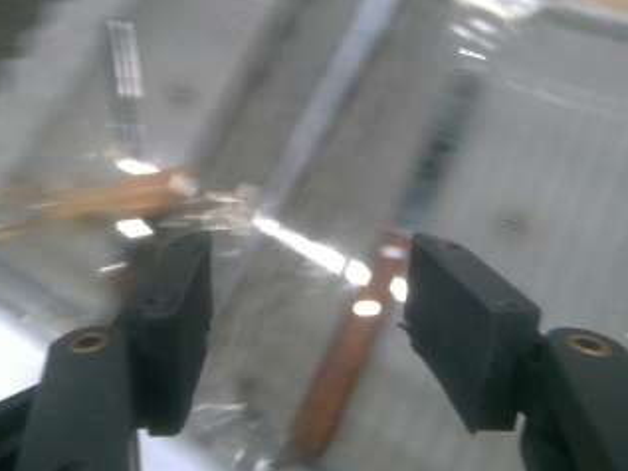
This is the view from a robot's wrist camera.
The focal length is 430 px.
Input: Which is farther from the spot the photo was taken from, the wooden-handled utensil at pixel (x=347, y=367) or pixel (x=90, y=88)?
Output: pixel (x=90, y=88)
Input: Could you estimate how far pixel (x=389, y=64) is from the camera? Give it in m. Digits only.
Output: 0.237
Input: When you look at this photo, can you tell me which of the two, pixel (x=329, y=365) or pixel (x=216, y=187), is positioned farther away from the camera that took it?
Output: pixel (x=216, y=187)
Input: Find the depth of pixel (x=248, y=293). Give it in m. Digits only.
Output: 0.205
Input: Is the gap between the camera and pixel (x=280, y=111) smaller than 0.49 meters?
Output: yes
Input: From where this photo was taken, how far away is pixel (x=456, y=270)? Give it in m. Digits only.
Output: 0.085
